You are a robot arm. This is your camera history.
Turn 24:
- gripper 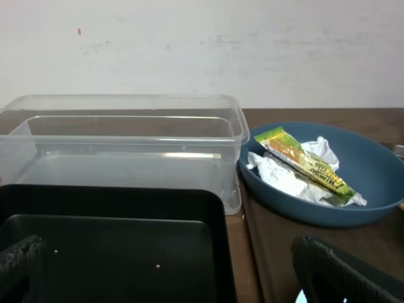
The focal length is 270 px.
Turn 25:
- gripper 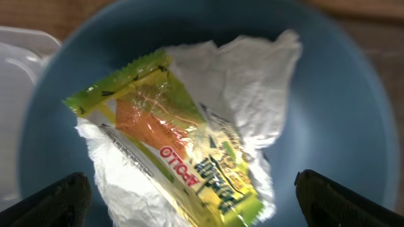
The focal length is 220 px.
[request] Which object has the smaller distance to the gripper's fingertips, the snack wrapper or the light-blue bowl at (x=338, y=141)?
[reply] the snack wrapper
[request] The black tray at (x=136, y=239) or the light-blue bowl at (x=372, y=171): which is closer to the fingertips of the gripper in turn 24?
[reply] the black tray
